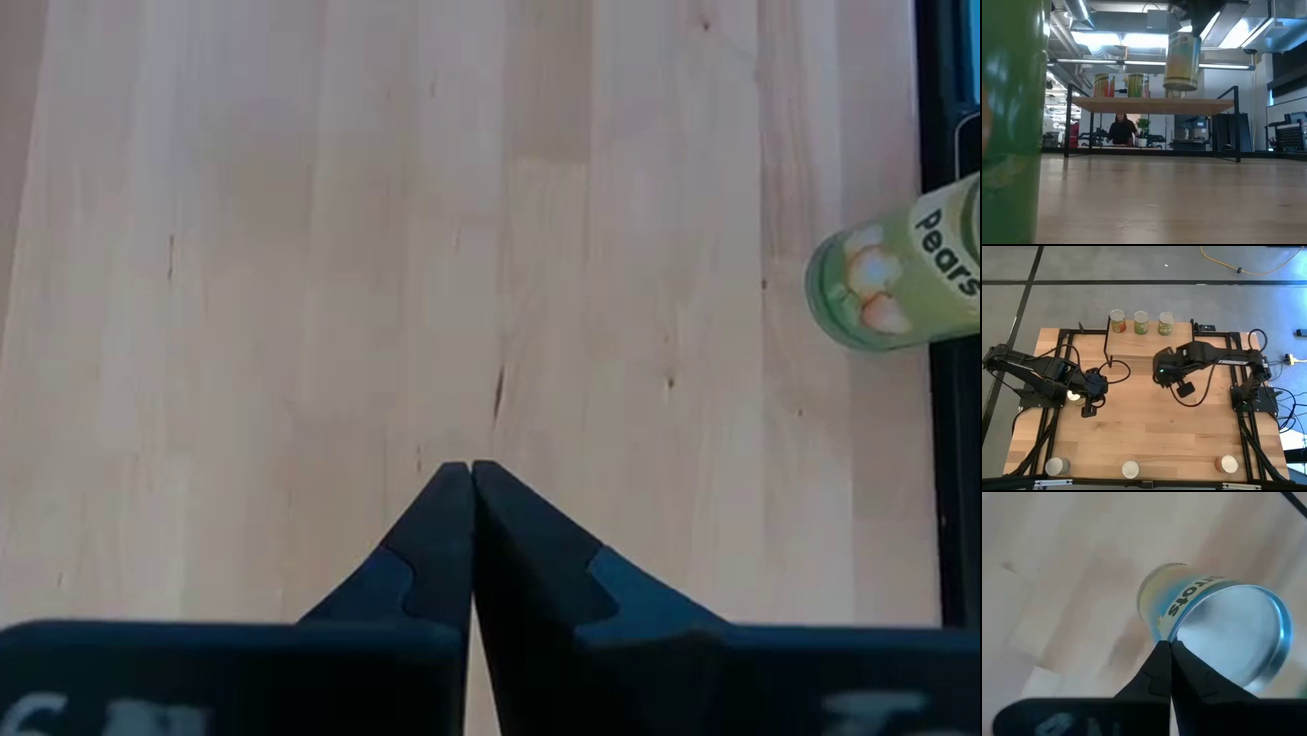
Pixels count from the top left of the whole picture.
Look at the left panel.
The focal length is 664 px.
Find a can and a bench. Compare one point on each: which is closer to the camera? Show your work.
Can: at (934, 260), depth: about 27.3 cm
Bench: at (356, 246), depth: about 33.1 cm
Compare the depths: 27.3 < 33.1
Answer: can
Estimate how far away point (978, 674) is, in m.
0.035
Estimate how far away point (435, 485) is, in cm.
9.5
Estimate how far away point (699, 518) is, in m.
0.328
